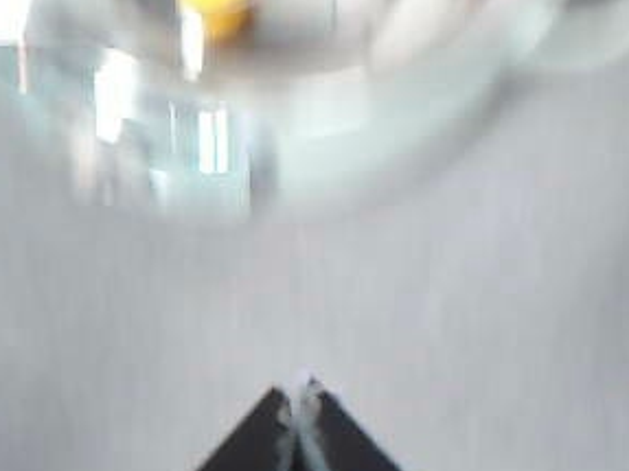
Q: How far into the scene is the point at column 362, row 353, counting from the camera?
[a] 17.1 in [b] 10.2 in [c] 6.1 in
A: a
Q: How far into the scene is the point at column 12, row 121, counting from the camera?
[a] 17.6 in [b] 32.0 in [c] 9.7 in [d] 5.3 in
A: a
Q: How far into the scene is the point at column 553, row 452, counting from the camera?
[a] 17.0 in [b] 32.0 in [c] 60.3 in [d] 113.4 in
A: a
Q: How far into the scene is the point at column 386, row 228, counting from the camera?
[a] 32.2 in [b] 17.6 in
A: b
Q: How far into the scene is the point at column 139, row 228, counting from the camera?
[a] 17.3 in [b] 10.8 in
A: a
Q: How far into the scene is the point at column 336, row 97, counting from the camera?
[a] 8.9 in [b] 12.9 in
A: b
